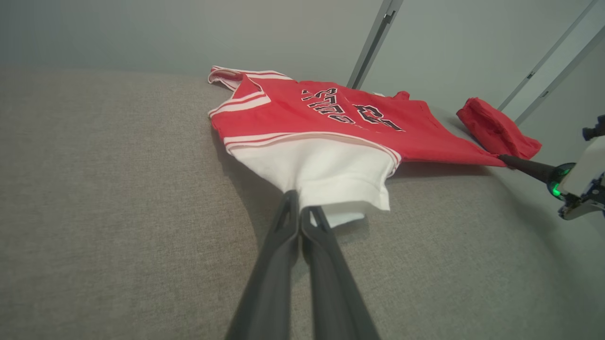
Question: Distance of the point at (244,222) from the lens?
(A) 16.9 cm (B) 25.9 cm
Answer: A

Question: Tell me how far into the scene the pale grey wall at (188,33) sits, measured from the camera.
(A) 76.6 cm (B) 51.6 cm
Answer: B

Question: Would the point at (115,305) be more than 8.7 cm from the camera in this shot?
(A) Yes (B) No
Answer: A

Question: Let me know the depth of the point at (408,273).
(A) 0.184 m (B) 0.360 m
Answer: A

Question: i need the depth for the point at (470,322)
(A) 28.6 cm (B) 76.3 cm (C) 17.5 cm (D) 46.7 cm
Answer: C

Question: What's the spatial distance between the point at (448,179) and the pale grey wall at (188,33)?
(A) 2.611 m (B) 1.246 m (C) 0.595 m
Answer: C

